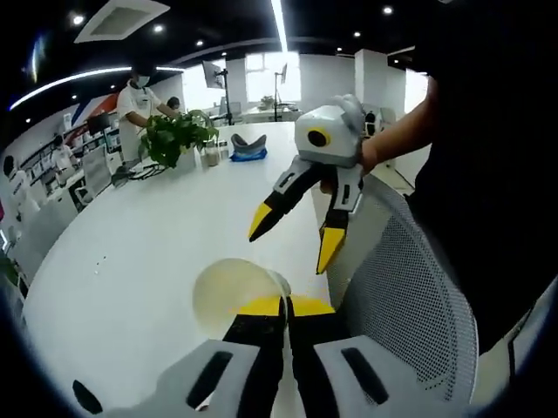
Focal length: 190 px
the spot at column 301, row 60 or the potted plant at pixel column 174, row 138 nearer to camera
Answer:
The potted plant at pixel column 174, row 138.
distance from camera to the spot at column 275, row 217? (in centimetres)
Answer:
22.8 cm.
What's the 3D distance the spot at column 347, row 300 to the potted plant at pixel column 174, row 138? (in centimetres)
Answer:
80.7 cm.
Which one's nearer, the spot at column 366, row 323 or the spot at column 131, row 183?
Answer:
The spot at column 366, row 323.
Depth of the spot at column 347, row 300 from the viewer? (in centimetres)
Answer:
33.3 cm.
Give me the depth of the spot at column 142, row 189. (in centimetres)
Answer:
67.0 cm.
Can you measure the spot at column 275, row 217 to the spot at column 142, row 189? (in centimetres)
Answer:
78.4 cm.
